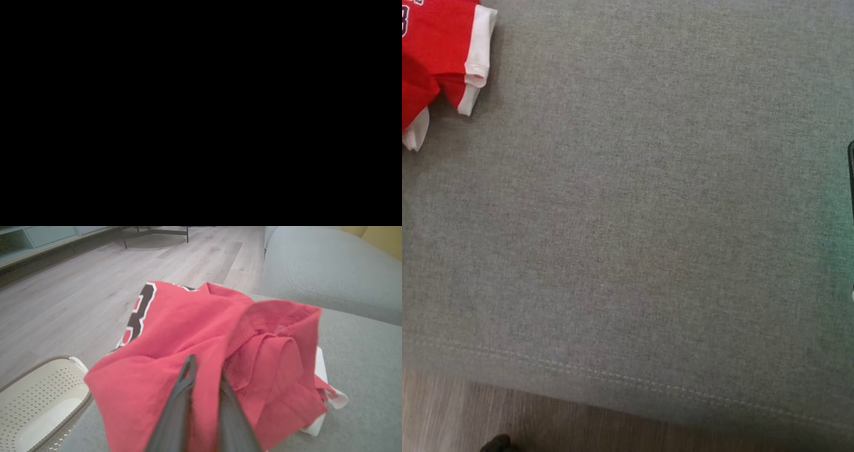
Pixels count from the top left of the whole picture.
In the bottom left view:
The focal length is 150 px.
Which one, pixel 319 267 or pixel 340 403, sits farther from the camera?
pixel 319 267

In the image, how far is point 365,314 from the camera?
390 mm

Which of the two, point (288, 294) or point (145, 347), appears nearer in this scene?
point (145, 347)

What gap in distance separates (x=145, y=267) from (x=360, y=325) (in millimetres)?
1462

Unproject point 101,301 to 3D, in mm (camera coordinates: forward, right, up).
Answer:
(950, -622, 275)

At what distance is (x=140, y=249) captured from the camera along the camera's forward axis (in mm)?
1638

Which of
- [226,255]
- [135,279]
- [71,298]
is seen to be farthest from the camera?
[226,255]

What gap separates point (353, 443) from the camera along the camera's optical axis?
0.128 metres

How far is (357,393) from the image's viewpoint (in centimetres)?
16.0

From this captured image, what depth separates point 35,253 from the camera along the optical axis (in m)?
1.147

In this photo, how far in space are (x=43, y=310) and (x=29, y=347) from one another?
318 millimetres

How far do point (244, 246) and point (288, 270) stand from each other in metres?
1.624

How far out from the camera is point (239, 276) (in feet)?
4.048

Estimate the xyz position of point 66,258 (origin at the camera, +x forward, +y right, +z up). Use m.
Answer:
(1.457, -1.344, 0.873)

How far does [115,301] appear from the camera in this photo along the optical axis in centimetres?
94.9

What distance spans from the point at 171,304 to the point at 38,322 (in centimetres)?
112.7

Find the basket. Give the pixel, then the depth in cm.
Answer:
[41,401], 49.1 cm

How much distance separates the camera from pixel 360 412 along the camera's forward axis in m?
0.146
